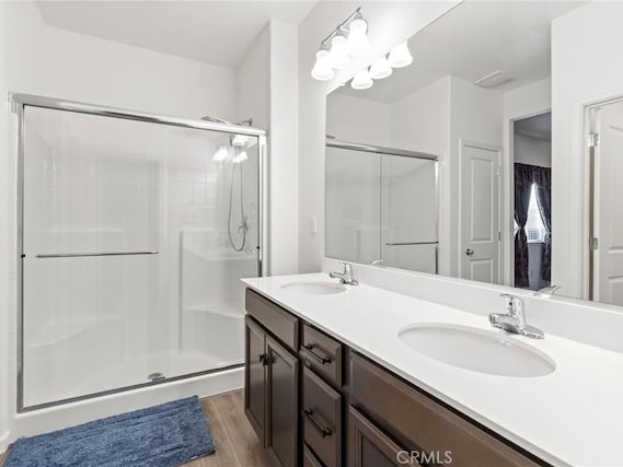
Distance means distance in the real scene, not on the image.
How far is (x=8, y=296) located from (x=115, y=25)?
2012mm

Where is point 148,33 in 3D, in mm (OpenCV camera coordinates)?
(-1253, -1541, 2552)

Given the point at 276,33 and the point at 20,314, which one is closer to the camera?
the point at 20,314

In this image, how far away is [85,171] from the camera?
224 centimetres

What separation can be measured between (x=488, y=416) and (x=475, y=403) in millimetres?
38

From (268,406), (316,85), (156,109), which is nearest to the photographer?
(268,406)

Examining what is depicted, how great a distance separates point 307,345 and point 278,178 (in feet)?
5.00

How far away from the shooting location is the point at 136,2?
218 centimetres

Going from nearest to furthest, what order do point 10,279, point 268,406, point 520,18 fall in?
point 520,18, point 268,406, point 10,279

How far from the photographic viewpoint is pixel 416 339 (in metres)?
1.01

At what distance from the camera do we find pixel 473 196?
1.21m

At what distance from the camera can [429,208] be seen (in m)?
1.42

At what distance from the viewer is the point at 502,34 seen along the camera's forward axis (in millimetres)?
1117

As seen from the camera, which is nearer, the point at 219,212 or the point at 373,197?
the point at 373,197

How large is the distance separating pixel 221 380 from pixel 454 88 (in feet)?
7.10

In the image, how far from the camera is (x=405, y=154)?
155 cm

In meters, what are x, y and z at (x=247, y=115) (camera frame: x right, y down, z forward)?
(-0.55, -1.02, 2.85)

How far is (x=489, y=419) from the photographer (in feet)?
1.69

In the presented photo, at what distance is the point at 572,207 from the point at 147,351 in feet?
8.07

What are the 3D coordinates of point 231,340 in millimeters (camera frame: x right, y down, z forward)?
(-587, 789, 2433)

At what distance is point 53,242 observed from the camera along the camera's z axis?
2.03 metres

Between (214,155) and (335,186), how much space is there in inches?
38.7

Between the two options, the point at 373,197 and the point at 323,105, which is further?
the point at 323,105
